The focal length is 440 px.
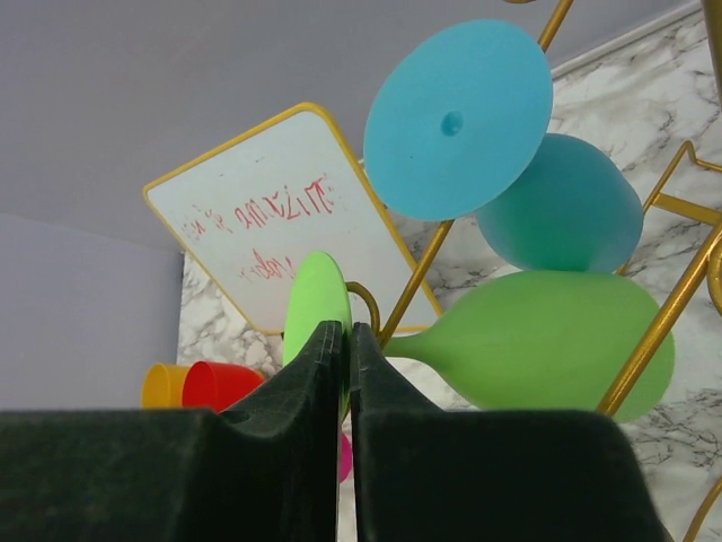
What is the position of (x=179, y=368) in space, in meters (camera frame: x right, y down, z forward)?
(-0.260, 0.133, 0.620)

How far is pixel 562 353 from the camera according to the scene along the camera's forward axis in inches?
6.68

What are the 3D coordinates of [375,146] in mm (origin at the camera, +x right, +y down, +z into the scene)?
(4, -51, 177)

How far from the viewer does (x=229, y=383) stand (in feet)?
1.76

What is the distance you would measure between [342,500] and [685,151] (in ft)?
1.56

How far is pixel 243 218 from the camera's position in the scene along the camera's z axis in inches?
20.80

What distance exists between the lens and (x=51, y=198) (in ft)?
2.42

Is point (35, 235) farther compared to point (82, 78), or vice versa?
point (35, 235)

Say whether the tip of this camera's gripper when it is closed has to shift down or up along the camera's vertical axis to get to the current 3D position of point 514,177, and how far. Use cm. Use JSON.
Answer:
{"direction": "up", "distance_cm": 5.0}

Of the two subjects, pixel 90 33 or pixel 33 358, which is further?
pixel 33 358

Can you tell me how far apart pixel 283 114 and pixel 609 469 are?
1.344ft

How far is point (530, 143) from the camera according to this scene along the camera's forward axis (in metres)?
0.14

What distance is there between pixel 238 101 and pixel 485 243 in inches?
13.34

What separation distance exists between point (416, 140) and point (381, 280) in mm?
328

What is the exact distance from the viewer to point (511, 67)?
147 mm

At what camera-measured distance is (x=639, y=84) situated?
0.44m

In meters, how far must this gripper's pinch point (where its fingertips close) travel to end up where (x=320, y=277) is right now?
0.03

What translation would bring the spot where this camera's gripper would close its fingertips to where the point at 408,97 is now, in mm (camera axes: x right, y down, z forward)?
(23, -88, 23)

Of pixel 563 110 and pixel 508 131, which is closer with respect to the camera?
pixel 508 131

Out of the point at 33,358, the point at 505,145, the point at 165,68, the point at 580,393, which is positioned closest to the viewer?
the point at 505,145

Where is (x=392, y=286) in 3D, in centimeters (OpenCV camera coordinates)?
(3.0, 1.3, 49.1)

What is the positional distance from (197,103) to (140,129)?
10.2cm

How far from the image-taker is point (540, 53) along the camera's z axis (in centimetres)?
14.1

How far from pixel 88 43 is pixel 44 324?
0.58m

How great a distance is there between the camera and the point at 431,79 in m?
0.17

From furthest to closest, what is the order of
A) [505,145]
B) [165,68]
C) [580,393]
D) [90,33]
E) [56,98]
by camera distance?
[56,98] > [165,68] > [90,33] > [580,393] > [505,145]

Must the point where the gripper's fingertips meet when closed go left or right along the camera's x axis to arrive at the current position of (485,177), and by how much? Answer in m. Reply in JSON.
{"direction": "right", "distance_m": 0.046}
